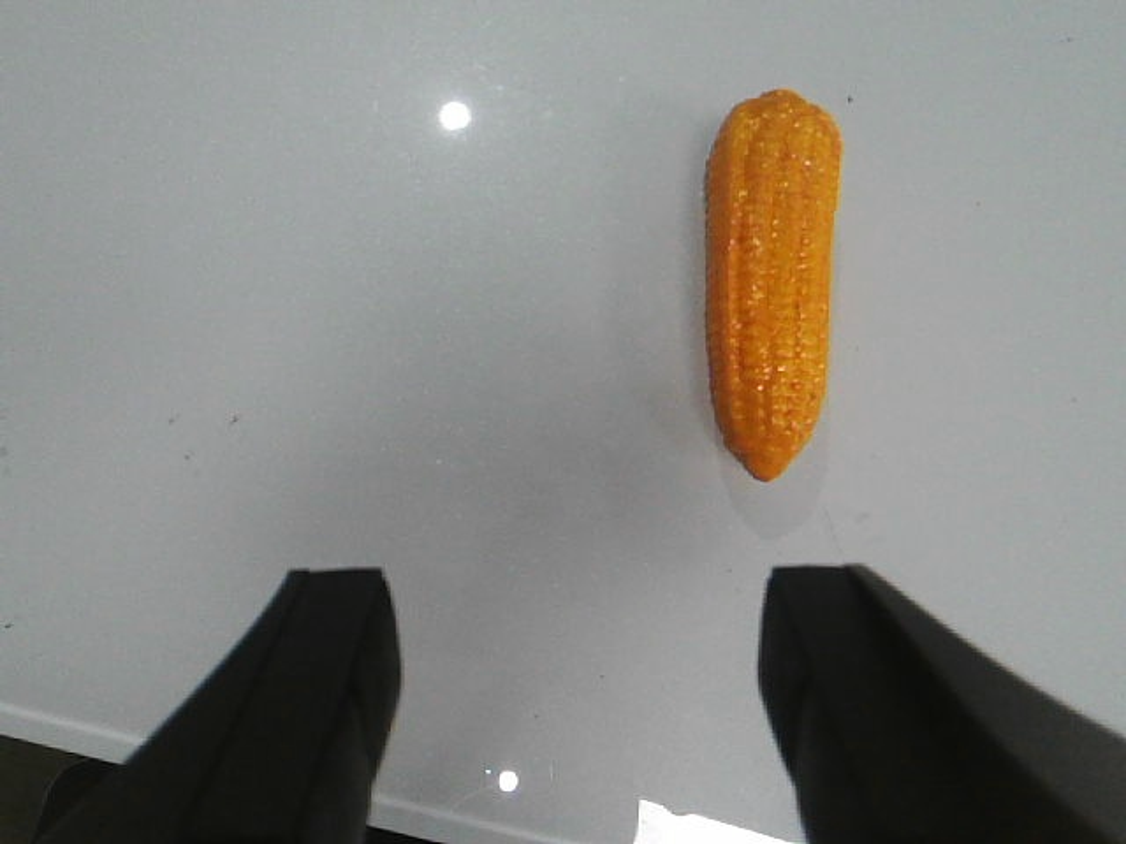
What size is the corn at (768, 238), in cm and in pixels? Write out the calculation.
Actual size ≈ 13.6 cm
Endpoints: (754, 475), (778, 90)
Apparent size = √((778 − 754)² + (475 − 90)²) = 386 px
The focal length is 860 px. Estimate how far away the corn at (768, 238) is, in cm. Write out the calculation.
Distance = focal length × actual size ÷ apparent size = 860 × 13.6 ÷ 386 = 30.3 cm
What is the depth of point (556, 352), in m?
0.326
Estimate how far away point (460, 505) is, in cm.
31.3
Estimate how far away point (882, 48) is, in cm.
35.5
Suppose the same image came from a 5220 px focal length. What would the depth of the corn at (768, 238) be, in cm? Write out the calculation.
Distance = focal length × actual size ÷ apparent size = 5220 × 13.6 ÷ 386 = 183.9 cm
